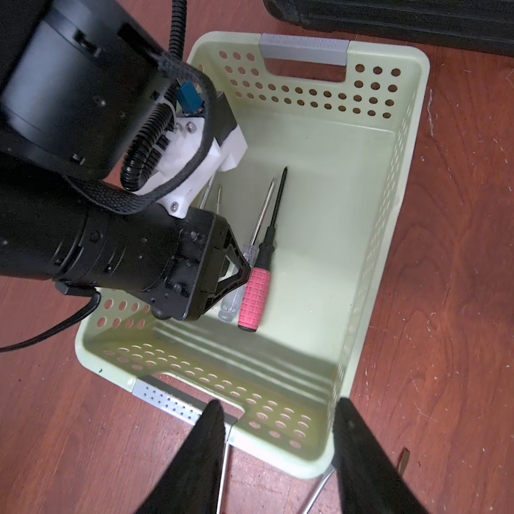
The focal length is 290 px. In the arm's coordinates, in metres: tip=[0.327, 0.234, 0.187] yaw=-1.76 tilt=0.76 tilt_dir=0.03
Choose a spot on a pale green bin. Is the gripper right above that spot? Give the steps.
Pale green bin: pixel (282, 372)
Going straight down, the gripper lands at: (326, 368)
Offset right in the picture ≈ -0.040 m
Offset up in the picture ≈ -0.004 m
Picture right, in the arm's axes = (cos(yaw), sin(yaw)) = (cos(-1.76), sin(-1.76)) = (-0.188, -0.982)
Picture up, in the arm's axes = (-sin(yaw), cos(yaw)) = (0.982, -0.188)
Move = offset right · picture right + offset up · picture up = -0.040 · (-0.188, -0.982) + (-0.004) · (0.982, -0.188) = (0.004, 0.040) m
Target = tip + move = (0.327, 0.234) + (0.004, 0.040) = (0.331, 0.274) m
Length of the move = √(0.004² + 0.040²) = 0.040 m
Lined up (within 0.02 m)? 0.040 ≥ 0.02, so no
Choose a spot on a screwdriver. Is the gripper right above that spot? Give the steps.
Screwdriver: pixel (256, 293)
Going straight down, the gripper lands at: (326, 368)
Offset right in the picture ≈ -0.062 m
Offset up in the picture ≈ 0.062 m
Picture right, in the arm's axes = (cos(yaw), sin(yaw)) = (cos(-1.76), sin(-1.76)) = (-0.188, -0.982)
Picture up, in the arm's axes = (-sin(yaw), cos(yaw)) = (0.982, -0.188)
Move = offset right · picture right + offset up · picture up = -0.062 · (-0.188, -0.982) + 0.062 · (0.982, -0.188) = (0.073, 0.049) m
Target = tip + move = (0.327, 0.234) + (0.073, 0.049) = (0.400, 0.283) m
Length of the move = √(0.073² + 0.049²) = 0.088 m
Lined up (within 0.02 m)? 0.088 ≥ 0.02, so no
